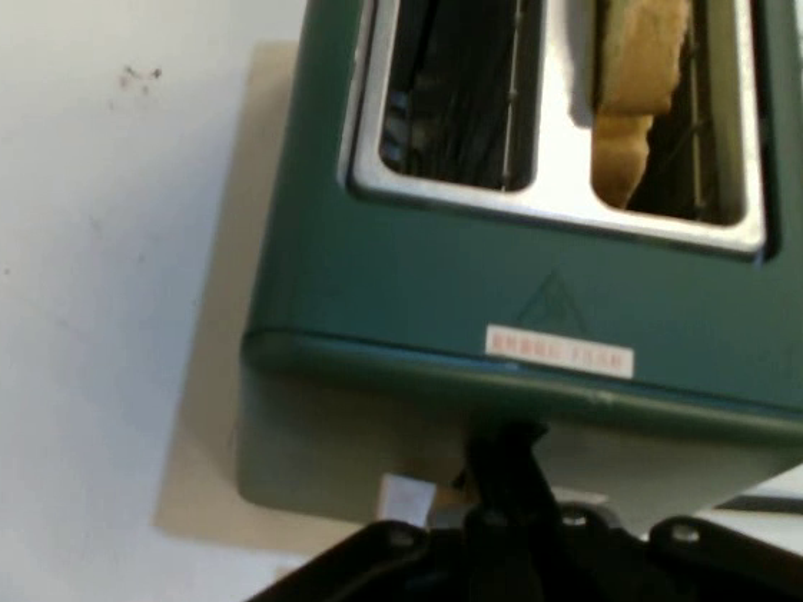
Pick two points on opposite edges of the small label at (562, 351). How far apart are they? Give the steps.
Physical size ~ 3.0 cm
Edges: (486, 338), (632, 364)
Apparent size = sqrt((632 - 486)**2 + (364 - 338)**2) = 148 px
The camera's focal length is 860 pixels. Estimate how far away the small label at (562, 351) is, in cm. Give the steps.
Depth = focal length * physical size / apparent size = 860 * 3.0 / 148 = 17.4 cm
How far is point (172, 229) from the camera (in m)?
0.355
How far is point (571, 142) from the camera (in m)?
0.192
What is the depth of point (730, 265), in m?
0.186
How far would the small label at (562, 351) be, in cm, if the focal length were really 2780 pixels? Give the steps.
Depth = focal length * physical size / apparent size = 2780 * 3.0 / 148 = 56.4 cm
